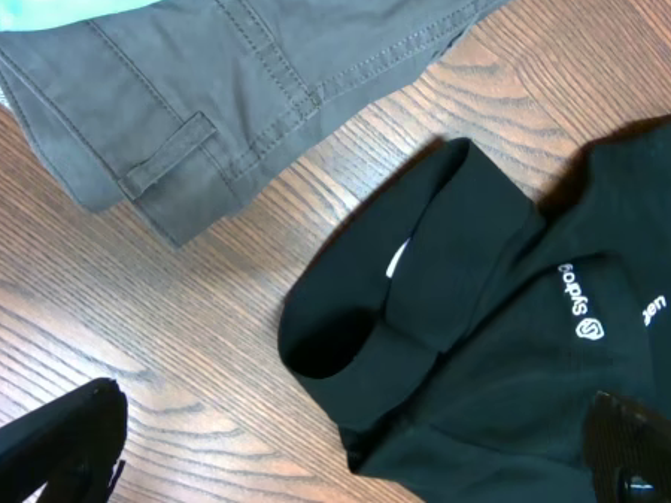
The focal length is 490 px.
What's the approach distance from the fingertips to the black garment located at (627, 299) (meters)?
About 0.201 m, forward only.

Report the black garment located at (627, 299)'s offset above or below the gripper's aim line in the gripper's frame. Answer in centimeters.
In the gripper's frame, the vertical correction needed to align with the black garment located at (627, 299) is 10.8 cm down.

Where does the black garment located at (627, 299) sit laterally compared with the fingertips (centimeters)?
18.0 cm to the right or so.

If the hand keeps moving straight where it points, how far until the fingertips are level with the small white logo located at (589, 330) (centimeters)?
18.2 cm from the fingertips.

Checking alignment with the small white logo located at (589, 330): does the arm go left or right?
Should be right.

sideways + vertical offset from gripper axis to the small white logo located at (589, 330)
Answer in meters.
Move the gripper 0.149 m to the right and 0.119 m down.

